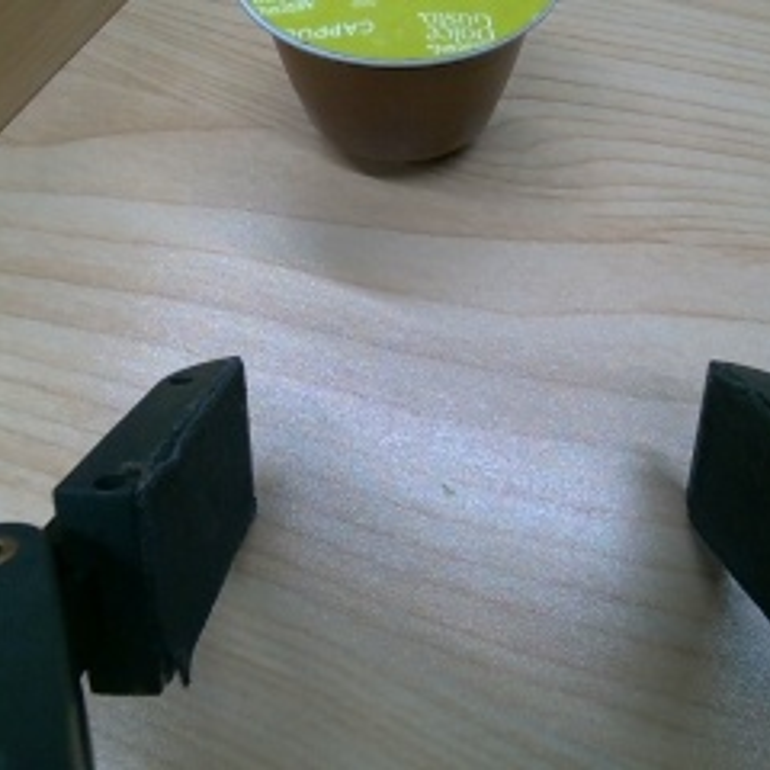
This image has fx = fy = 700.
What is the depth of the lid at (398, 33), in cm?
10.2
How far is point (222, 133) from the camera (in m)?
0.142
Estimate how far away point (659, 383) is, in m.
0.115
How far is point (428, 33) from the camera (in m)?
0.102
